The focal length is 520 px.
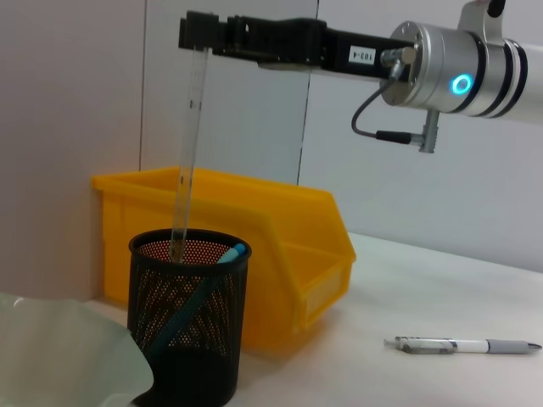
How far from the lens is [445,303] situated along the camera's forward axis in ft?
1.898

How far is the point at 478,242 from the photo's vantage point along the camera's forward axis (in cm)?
78.0

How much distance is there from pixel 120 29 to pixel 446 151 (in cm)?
51.0

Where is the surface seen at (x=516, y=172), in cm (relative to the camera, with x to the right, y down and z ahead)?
(35.7, -4.7, 74.4)

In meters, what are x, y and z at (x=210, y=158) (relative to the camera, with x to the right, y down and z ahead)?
(-0.068, -0.058, 0.640)

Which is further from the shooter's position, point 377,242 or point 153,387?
point 377,242

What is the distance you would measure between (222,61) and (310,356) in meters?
0.368

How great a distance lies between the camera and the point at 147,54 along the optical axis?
20.06 inches

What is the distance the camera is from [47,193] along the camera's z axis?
43.4 centimetres

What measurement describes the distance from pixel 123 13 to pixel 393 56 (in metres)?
0.253

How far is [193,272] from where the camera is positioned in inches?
12.35

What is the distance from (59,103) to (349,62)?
0.779ft

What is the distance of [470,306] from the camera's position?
57.9cm

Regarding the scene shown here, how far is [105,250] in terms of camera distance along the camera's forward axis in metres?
0.493

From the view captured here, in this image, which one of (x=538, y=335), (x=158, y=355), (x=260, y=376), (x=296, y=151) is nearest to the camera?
(x=158, y=355)

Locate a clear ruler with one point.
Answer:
(187, 144)

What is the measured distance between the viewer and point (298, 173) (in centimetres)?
88.0

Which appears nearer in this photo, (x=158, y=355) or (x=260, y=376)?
(x=158, y=355)
